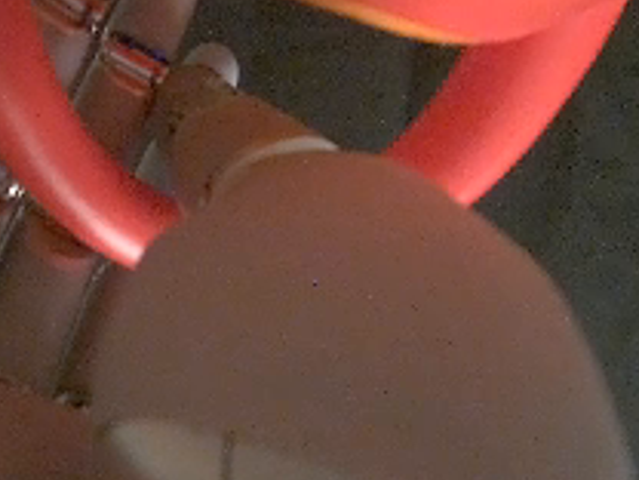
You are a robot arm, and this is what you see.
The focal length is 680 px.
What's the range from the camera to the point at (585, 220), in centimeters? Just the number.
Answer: 51.3
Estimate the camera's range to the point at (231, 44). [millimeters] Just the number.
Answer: 478
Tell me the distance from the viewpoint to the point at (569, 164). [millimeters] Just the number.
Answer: 501
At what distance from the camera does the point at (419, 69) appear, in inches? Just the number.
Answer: 19.0
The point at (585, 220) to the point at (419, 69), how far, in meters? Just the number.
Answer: 0.133
